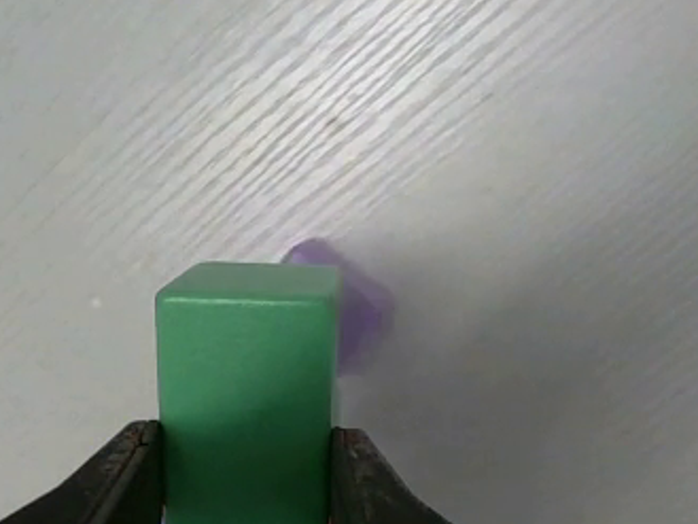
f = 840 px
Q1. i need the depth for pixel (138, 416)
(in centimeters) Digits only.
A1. 25.4

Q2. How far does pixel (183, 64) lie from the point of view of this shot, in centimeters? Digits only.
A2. 24.2

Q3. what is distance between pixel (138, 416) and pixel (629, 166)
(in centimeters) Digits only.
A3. 15.9

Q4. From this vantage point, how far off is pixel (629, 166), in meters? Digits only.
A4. 0.231

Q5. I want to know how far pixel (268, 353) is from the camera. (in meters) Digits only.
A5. 0.131

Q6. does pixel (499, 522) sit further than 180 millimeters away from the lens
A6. Yes.

